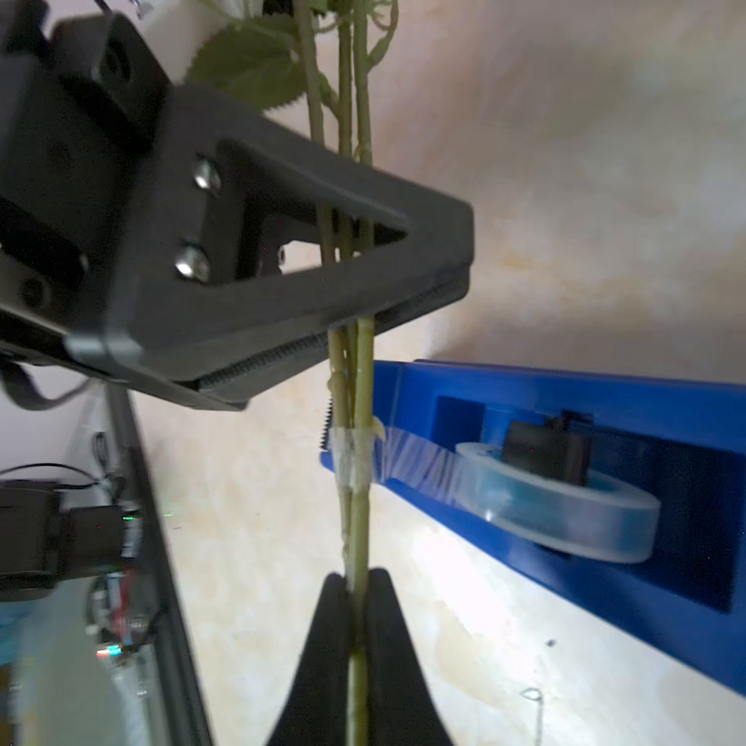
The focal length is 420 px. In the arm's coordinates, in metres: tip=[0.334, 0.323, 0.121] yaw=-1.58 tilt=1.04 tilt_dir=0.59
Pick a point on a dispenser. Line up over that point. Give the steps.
Dispenser: pixel (745, 613)
Spot straight below the gripper: (549, 561)
Offset right in the picture ≈ 0.063 m
Offset up in the picture ≈ 0.001 m
Picture right, in the arm's axes = (cos(yaw), sin(yaw)) = (cos(-1.58), sin(-1.58)) = (-0.009, -1.000)
Picture up, in the arm's axes = (-sin(yaw), cos(yaw)) = (1.000, -0.009)
Move = offset right * picture right + offset up * picture up = 0.063 * (-0.009, -1.000) + 0.001 * (1.000, -0.009) = (0.000, -0.063) m
Goal = tip + move = (0.334, 0.323) + (0.000, -0.063) = (0.334, 0.260) m
Distance to move = sqrt(0.000^2 + (-0.063)^2) = 0.063 m
Lined up to begin with (within 0.02 m)? 0.063 >= 0.02, so no
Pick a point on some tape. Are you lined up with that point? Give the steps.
Tape: pixel (553, 510)
Spot straight below the gripper: (549, 561)
Offset right in the picture ≈ 0.034 m
Offset up in the picture ≈ 0.018 m
Picture right, in the arm's axes = (cos(yaw), sin(yaw)) = (cos(-1.58), sin(-1.58)) = (-0.009, -1.000)
Picture up, in the arm's axes = (-sin(yaw), cos(yaw)) = (1.000, -0.009)
Move = offset right * picture right + offset up * picture up = 0.034 * (-0.009, -1.000) + 0.018 * (1.000, -0.009) = (0.018, -0.034) m
Goal = tip + move = (0.334, 0.323) + (0.018, -0.034) = (0.352, 0.289) m
Distance to move = sqrt(0.018^2 + (-0.034)^2) = 0.038 m
Lined up (within 0.02 m)? 0.038 >= 0.02, so no
